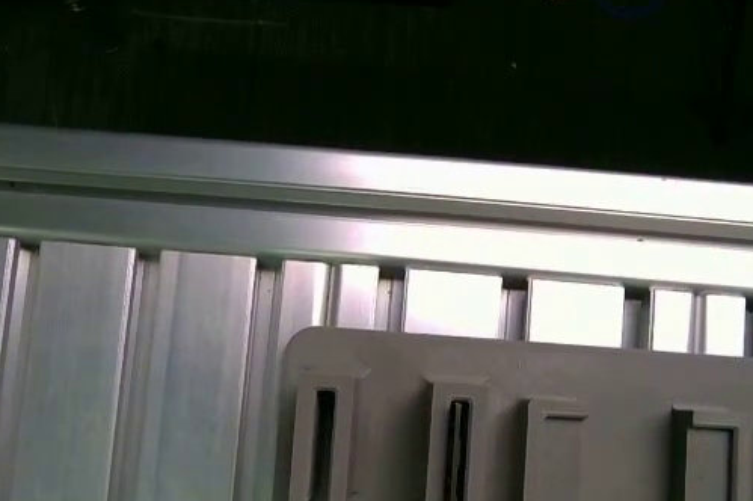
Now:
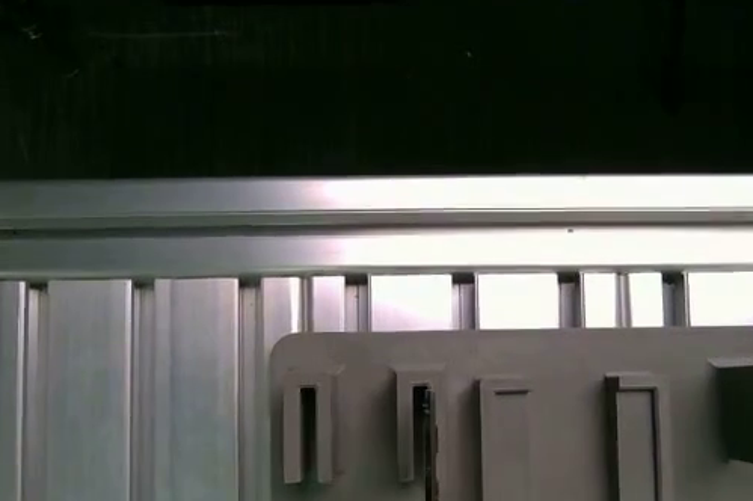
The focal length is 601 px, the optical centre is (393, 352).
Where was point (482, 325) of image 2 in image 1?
[532, 337]
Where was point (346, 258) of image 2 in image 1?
[384, 247]
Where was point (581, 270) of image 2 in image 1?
[653, 286]
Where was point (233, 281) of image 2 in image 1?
[250, 261]
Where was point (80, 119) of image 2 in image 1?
[115, 98]
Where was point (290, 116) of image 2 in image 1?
[326, 113]
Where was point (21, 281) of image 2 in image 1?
[12, 239]
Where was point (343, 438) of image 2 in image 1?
[361, 453]
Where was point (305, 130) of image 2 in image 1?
[340, 128]
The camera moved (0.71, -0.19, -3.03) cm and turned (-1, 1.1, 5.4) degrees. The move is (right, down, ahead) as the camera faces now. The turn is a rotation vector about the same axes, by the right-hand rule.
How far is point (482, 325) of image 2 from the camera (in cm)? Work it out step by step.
Match in image 1: (532, 337)
Lens distortion: small
Corrected for the turn = (532, 337) rotated by (1, -1.1, -5.4) degrees = (518, 314)
Shift in x = 518 - 482 = 36 px
Pixels from centre = 518 - 393 = 125 px
Depth = (focal length * move right - pixels from centre * move ahead) / shift = (601 * 0.71 - 125 * (-3.03)) / 36 = (426.71 - (-378.75)) / 36 = 805.46 / 36 = 22.4 cm
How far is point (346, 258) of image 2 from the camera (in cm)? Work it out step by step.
Match in image 1: (384, 247)
Lens distortion: small
Corrected for the turn = (384, 247) rotated by (1, -1.1, -5.4) degrees = (362, 238)
Shift in y = 238 - 258 = -20 px
Pixels from centre = 238 - 352 = -114 px
Depth = (focal length * move down - pixels from centre * move ahead) / shift = (601 * (-0.19) - (-114) * (-3.03)) / (-20) = (-114.19 - 345.42) / (-20) = -459.61 / (-20) = 23.0 cm
